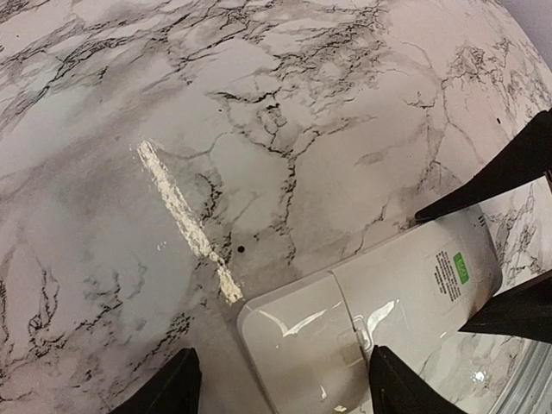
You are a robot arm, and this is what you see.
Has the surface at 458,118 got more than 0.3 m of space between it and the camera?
No
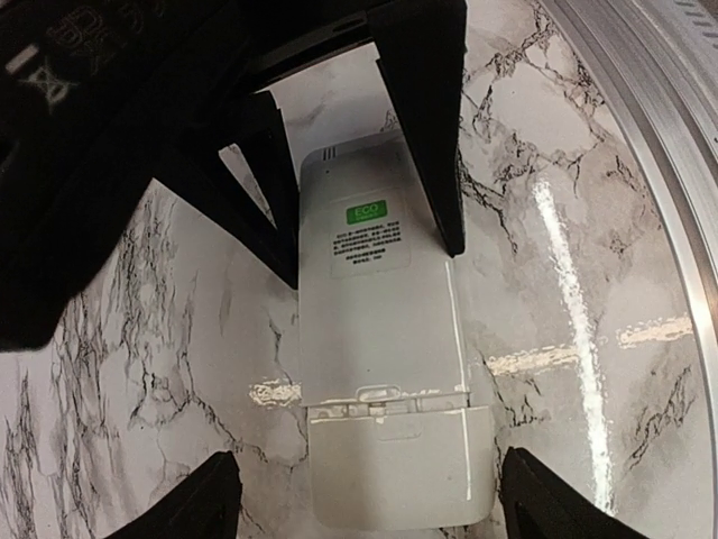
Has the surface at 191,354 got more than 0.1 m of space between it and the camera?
Yes
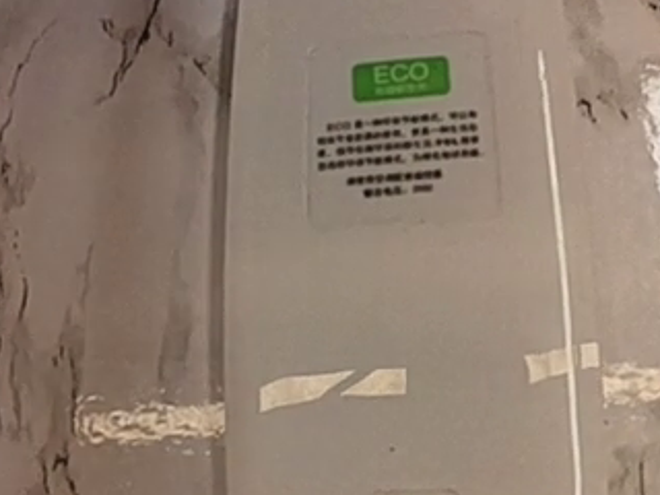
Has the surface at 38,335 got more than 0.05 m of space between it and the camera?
Yes
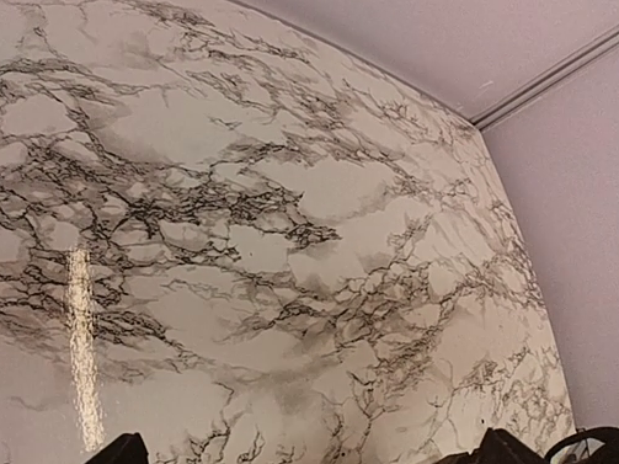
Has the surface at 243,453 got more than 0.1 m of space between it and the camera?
Yes
